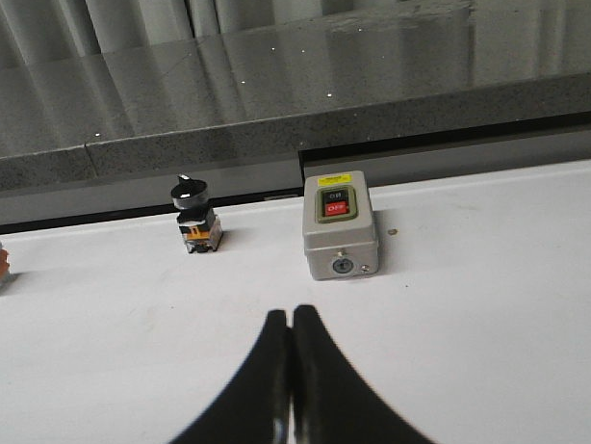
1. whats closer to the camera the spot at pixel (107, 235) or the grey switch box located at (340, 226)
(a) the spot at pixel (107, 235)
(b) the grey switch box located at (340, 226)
b
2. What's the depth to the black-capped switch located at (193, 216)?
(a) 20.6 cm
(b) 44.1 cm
b
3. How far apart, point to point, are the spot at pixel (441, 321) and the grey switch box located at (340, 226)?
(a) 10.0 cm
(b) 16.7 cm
a
